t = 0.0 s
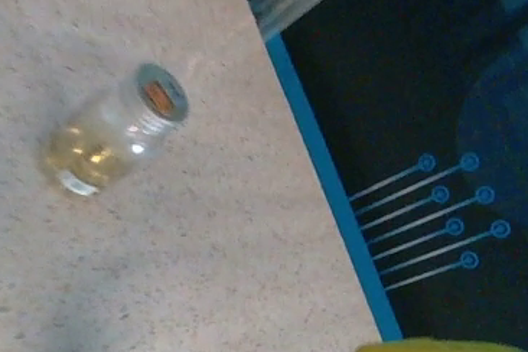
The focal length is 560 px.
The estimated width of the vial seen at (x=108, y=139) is 0.04m.
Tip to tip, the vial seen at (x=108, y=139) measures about 0.10m.
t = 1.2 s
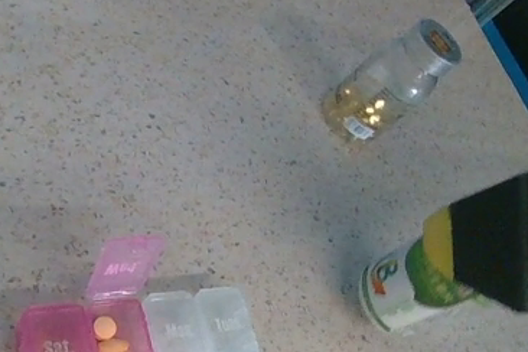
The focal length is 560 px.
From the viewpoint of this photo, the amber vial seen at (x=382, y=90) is 0.39m away.
